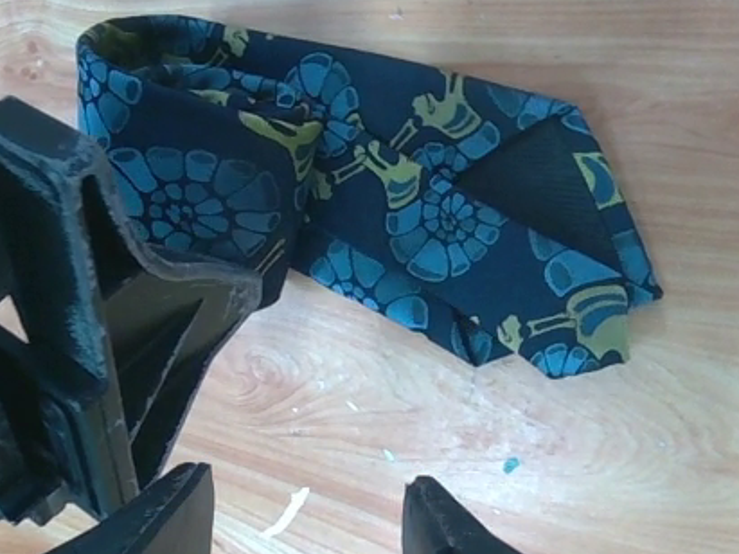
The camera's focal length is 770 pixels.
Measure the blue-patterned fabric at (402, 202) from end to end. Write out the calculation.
True size ≈ 15.9 cm
Edges: (80, 120), (650, 266)
Size in pixels = √((650 - 80)² + (266 - 120)²) = 588 px
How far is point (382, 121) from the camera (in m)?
0.235
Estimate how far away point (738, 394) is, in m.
0.204
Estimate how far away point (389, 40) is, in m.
0.235
